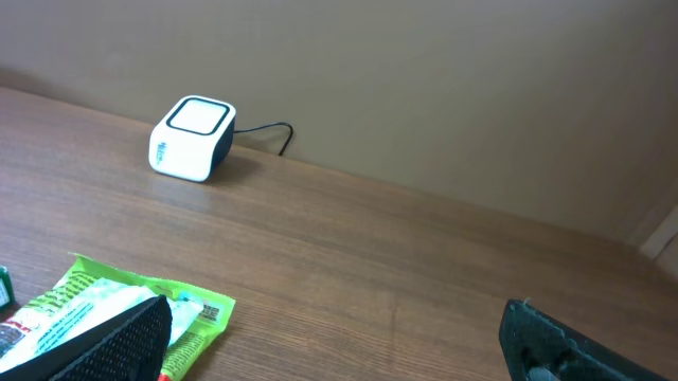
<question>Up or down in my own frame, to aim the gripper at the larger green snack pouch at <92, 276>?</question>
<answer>Down.</answer>
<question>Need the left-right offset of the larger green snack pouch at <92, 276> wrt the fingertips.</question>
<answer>Left by 19.6 cm.</answer>
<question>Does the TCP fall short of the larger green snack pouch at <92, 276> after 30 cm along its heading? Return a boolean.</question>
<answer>False</answer>
